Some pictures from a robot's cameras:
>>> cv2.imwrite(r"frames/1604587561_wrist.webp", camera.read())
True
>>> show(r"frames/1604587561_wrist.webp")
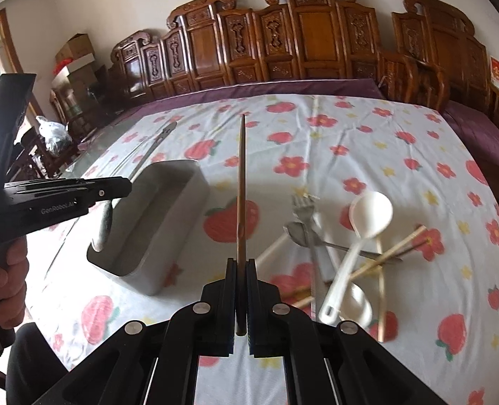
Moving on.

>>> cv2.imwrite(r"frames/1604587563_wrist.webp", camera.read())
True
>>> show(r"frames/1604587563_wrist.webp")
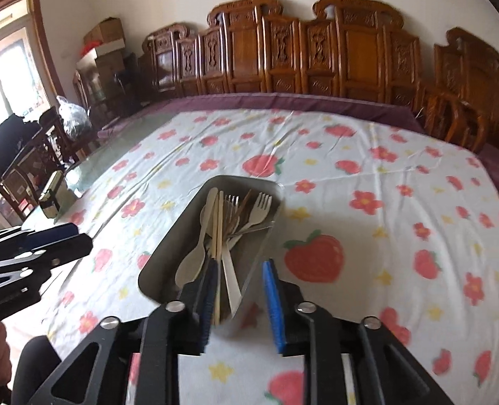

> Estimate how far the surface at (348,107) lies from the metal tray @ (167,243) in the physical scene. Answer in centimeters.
100.9
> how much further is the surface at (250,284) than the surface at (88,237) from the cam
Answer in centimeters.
6.7
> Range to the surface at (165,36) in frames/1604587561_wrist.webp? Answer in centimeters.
113.7
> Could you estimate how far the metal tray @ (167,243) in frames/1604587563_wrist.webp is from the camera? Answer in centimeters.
25.6
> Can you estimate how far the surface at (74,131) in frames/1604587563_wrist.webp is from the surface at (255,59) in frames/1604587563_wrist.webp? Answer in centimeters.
149.9
